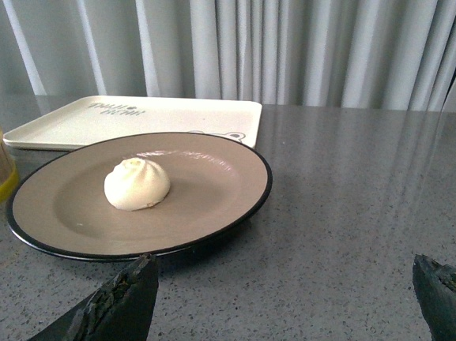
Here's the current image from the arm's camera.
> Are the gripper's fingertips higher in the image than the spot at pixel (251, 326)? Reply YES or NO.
YES
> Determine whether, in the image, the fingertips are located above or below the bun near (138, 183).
below
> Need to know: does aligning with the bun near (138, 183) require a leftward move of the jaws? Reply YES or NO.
YES
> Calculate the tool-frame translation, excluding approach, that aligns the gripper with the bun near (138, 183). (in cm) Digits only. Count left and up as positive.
(10.8, -6.0)
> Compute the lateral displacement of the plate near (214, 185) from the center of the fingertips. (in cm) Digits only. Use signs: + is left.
4.8
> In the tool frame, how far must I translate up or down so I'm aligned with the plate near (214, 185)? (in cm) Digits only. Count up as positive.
-8.4
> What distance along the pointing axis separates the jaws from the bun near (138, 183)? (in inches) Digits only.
6.5
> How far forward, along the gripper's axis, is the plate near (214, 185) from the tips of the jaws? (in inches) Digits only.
8.1
